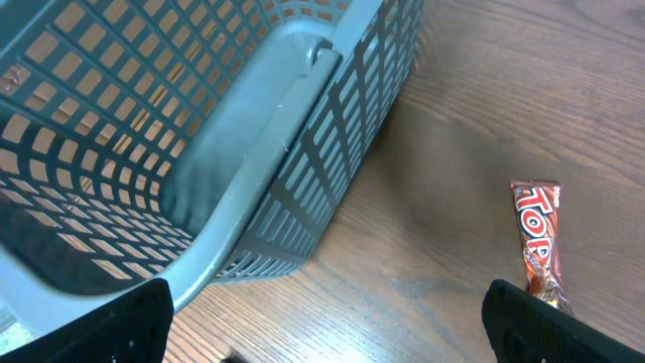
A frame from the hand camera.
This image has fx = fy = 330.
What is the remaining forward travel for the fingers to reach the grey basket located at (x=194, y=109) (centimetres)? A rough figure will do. 37
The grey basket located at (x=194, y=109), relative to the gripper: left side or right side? left
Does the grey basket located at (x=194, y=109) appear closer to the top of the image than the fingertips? yes
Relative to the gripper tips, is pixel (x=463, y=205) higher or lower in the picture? higher
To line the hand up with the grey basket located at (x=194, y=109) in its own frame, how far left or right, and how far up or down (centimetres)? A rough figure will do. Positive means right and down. [-18, 3]
